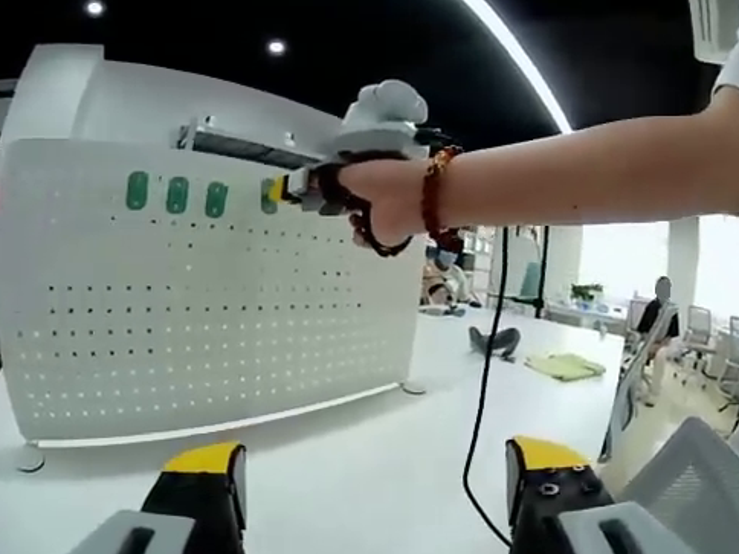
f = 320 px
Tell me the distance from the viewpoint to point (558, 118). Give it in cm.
244.4 centimetres

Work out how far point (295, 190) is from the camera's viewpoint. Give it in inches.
11.8 inches

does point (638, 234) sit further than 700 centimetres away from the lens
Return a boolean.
false

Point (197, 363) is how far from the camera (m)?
0.364 metres

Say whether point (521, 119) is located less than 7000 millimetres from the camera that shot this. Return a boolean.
true

